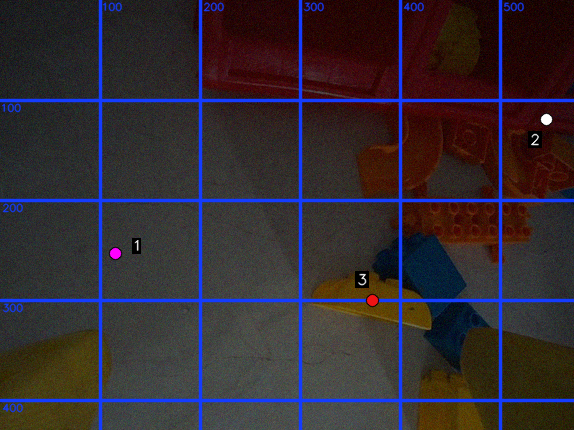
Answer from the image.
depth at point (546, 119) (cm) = 25.8
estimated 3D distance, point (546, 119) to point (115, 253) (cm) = 30.6
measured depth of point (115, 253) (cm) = 18.2
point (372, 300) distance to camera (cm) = 19.0
